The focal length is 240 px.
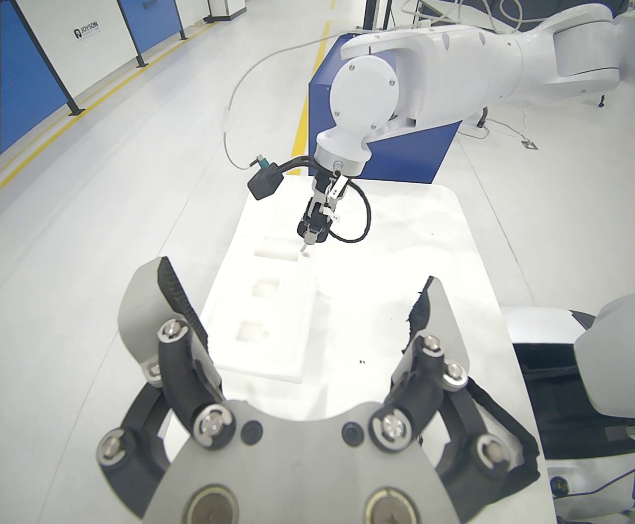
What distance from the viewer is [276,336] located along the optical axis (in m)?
0.413

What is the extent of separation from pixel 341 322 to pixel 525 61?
45.5 centimetres

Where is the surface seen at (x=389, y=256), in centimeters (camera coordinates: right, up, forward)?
(19.9, 2.5, 55.4)

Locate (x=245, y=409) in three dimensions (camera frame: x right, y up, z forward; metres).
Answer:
(-0.016, -0.038, 0.063)

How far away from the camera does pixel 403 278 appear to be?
0.519 metres

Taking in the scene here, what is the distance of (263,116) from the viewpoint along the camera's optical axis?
220.6 cm

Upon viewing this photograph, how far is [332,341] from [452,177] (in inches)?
71.86

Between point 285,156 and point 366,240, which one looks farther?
point 285,156

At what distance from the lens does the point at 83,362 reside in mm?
1015

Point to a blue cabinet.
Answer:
[382,144]

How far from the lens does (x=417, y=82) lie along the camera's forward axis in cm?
25.7

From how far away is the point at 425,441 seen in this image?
0.348 m

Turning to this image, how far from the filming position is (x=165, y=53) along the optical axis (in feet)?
11.382

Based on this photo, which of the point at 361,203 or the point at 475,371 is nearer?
the point at 475,371

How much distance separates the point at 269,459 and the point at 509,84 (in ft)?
1.422

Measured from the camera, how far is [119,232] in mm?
1441

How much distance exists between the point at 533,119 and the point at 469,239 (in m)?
2.897

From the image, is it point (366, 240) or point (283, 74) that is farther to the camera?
point (283, 74)
